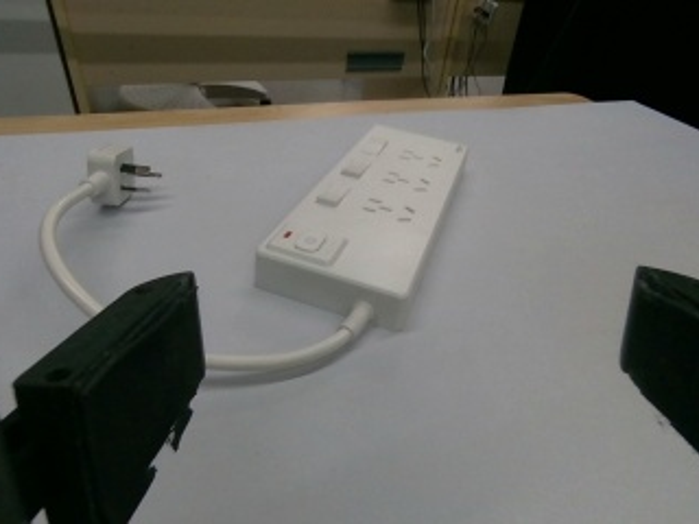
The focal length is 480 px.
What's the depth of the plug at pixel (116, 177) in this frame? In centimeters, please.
30.4
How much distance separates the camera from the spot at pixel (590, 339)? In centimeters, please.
26.2
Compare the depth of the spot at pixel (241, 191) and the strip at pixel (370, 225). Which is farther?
spot at pixel (241, 191)
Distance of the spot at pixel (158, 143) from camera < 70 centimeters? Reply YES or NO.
YES.
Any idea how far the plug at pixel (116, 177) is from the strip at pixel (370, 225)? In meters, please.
0.164
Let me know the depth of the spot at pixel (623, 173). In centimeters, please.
45.0
